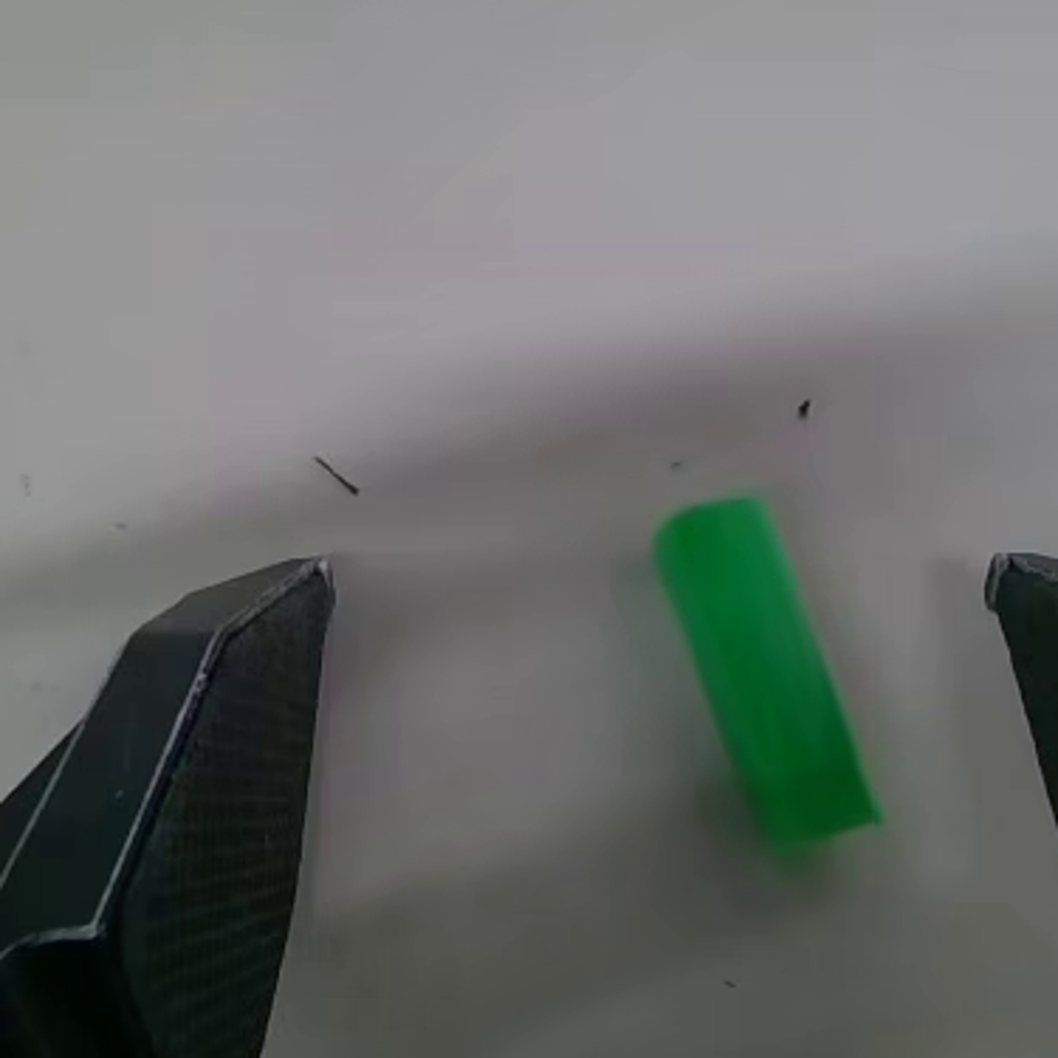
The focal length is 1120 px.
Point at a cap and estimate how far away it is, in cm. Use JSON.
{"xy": [765, 667], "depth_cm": 10.6}
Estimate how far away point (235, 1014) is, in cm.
7.1
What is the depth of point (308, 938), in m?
0.093
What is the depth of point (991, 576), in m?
0.109
